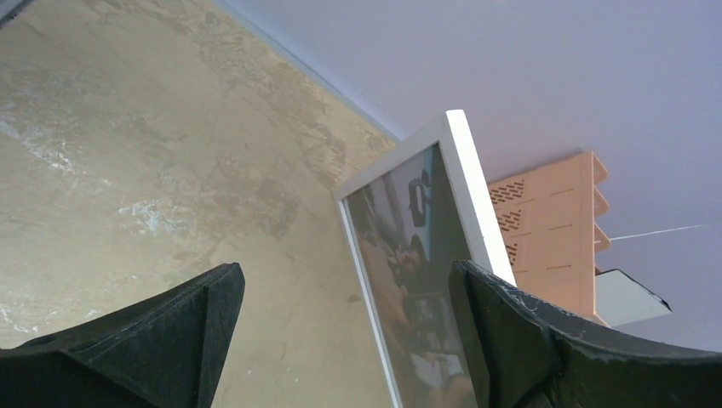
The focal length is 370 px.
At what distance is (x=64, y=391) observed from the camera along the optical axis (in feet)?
0.199

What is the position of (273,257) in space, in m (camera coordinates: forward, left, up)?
(0.528, 0.134, -0.072)

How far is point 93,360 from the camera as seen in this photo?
6.6cm

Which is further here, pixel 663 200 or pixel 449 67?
pixel 663 200

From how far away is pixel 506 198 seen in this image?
2.558 feet

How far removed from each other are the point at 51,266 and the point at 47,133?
0.481ft

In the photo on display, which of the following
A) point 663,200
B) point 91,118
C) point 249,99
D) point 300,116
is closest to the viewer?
point 91,118

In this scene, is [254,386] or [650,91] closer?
[254,386]

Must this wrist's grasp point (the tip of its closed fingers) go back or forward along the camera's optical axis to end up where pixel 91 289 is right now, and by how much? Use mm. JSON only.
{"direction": "forward", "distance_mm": 240}

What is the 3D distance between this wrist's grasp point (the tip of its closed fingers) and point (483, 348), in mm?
58

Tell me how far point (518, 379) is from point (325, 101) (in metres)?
0.629

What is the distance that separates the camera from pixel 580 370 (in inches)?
2.57

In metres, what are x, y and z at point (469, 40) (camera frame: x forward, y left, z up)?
(0.554, -0.157, 0.255)

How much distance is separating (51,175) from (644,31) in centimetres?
75.1

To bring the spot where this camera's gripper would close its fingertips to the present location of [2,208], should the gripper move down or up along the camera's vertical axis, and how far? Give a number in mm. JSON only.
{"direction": "up", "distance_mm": 24}

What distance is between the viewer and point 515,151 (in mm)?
732

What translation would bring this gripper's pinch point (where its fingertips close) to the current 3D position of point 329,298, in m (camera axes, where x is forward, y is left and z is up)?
(0.421, 0.049, -0.117)

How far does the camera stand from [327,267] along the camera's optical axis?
1.904ft

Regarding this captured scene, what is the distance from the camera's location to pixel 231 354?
45.9cm

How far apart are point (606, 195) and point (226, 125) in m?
0.768

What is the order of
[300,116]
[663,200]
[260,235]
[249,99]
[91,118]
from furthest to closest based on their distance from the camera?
[663,200], [300,116], [249,99], [260,235], [91,118]

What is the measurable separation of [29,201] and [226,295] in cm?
38.8

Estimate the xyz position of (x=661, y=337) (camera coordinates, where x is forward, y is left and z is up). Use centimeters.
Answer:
(74.9, -61.0, -26.8)

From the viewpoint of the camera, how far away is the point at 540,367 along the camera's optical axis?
0.261ft

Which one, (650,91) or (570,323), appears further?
(650,91)

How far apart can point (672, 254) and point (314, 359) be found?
0.819m

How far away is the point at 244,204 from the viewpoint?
1.703ft
